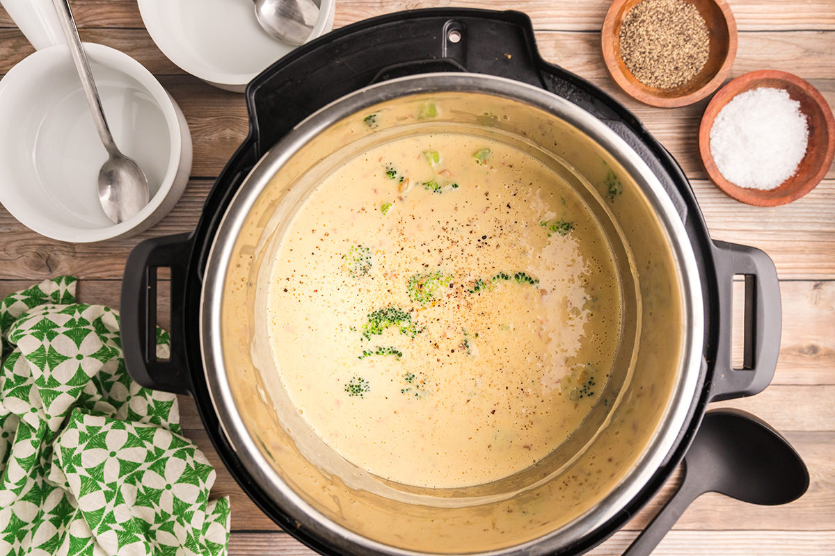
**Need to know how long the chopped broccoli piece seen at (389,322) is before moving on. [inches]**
It comes to about 1.5 in.

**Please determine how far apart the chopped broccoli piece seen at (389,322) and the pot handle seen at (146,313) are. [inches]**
~5.7 in

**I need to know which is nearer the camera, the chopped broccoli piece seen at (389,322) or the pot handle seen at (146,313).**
Pretty sure it's the pot handle.

